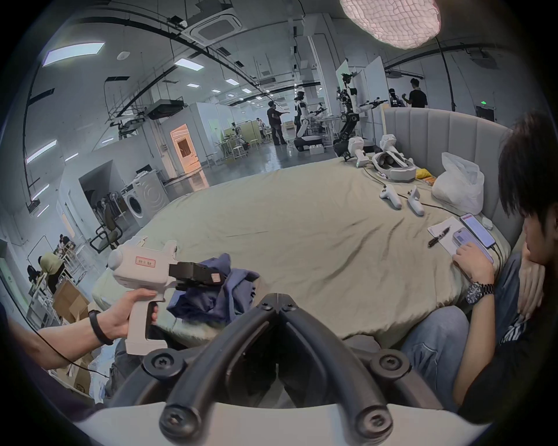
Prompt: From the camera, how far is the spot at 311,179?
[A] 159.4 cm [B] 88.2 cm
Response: [B] 88.2 cm

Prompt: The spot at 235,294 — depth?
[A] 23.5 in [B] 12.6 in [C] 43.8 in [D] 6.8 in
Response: [B] 12.6 in

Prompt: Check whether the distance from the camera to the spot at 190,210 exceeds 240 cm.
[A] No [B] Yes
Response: [A] No

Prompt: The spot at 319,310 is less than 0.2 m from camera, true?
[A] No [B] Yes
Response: [A] No

